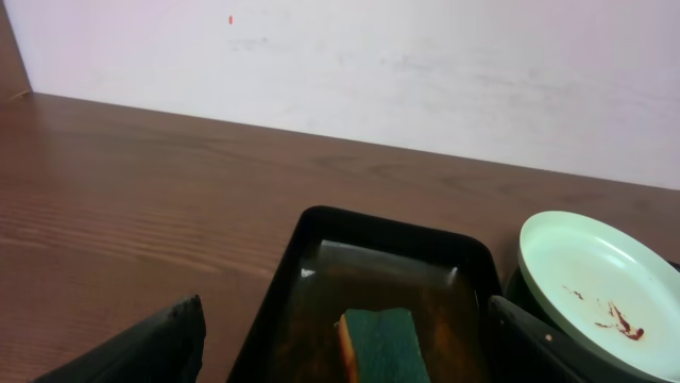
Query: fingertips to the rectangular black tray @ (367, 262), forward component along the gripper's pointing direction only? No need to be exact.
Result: 22 centimetres in the pointing direction.
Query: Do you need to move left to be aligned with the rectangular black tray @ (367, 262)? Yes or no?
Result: No
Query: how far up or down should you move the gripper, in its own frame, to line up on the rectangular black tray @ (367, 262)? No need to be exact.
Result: Go 15 centimetres down.
